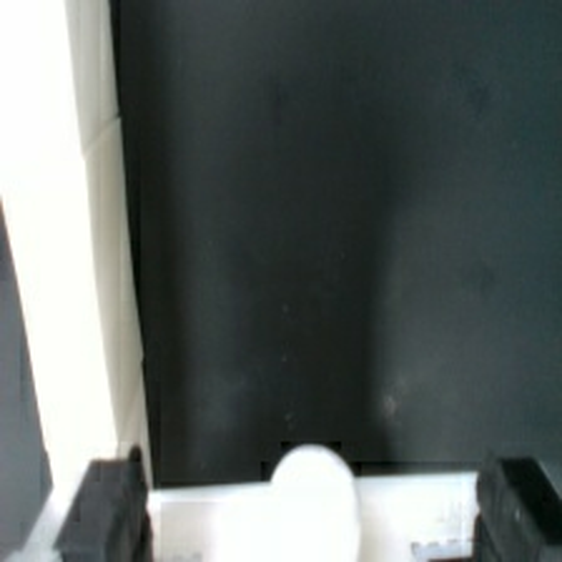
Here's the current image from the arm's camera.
From the camera's point of view, is the spot at pixel column 447, row 302 more than 30 centimetres away?
Answer:
no
the camera and the spot at pixel column 470, row 58 more than 20 centimetres apart?
Answer:
no
At what distance from the camera does the spot at pixel column 523, row 442 appear?
Answer:
Estimated at 16.9 centimetres.
Which one is farther, camera-wise: the spot at pixel column 277, row 254 or the spot at pixel column 68, row 121?
Answer:
The spot at pixel column 277, row 254 sits farther back.
Report the depth value at the spot at pixel column 342, row 307.
Answer:
Roughly 14.9 centimetres from the viewpoint.
